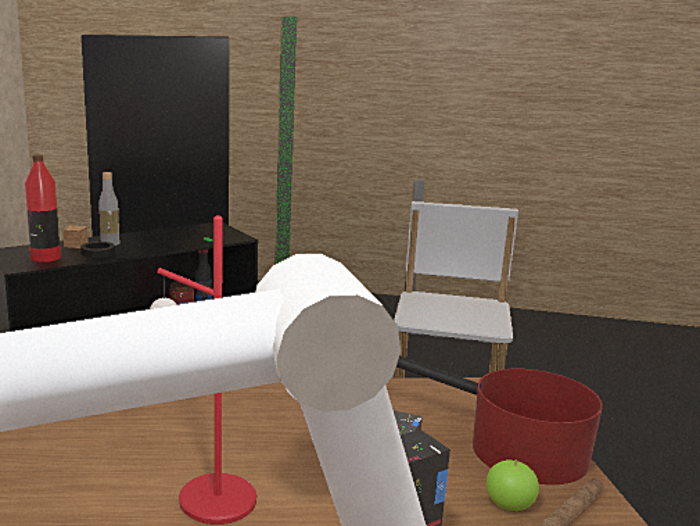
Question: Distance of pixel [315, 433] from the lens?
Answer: around 0.67 m

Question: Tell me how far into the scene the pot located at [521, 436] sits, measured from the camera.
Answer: around 1.24 m

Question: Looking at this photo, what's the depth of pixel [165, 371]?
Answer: around 0.58 m

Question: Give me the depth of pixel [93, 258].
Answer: around 2.20 m

